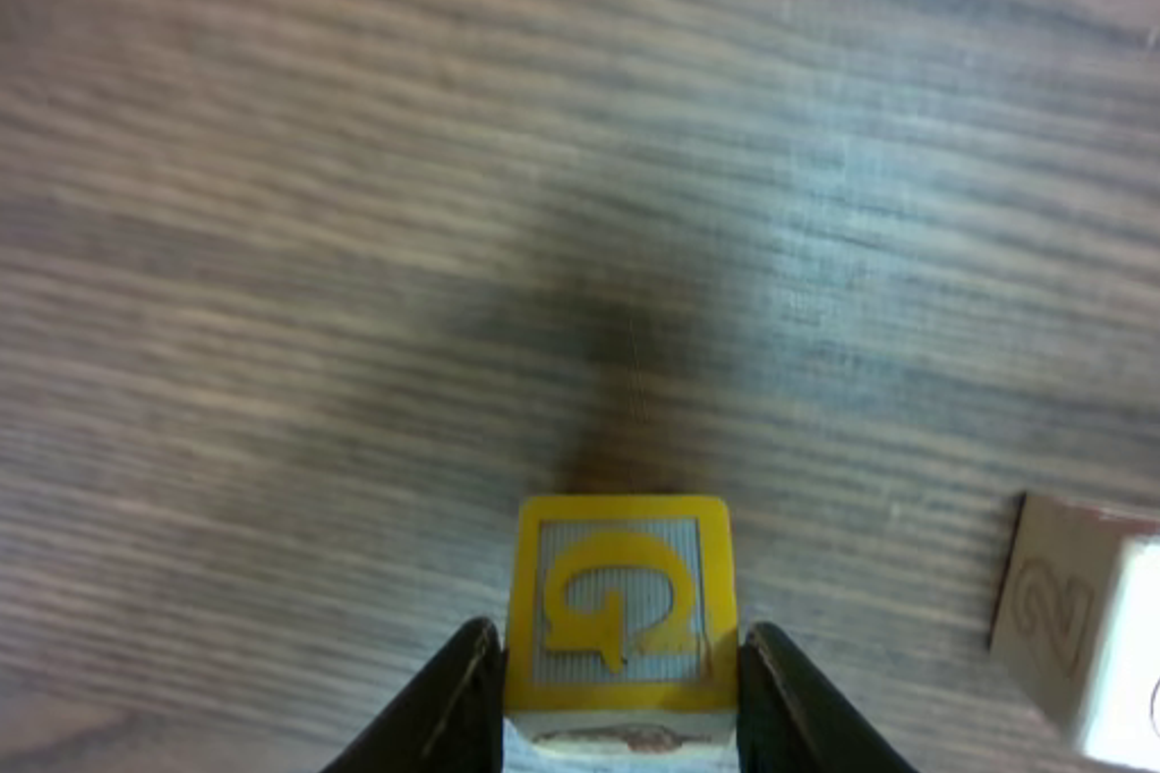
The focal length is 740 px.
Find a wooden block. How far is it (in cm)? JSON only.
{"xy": [624, 608], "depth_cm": 9.3}
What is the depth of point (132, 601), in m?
0.14
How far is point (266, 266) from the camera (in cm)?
12.8
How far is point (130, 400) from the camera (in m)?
0.13
